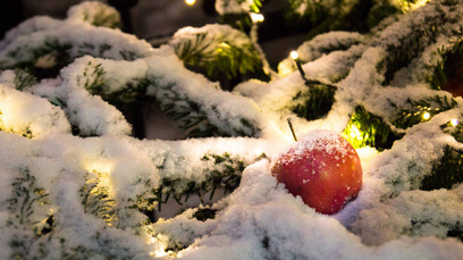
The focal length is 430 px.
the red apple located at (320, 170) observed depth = 34.4 centimeters.
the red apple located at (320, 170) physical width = 7.0 centimeters.
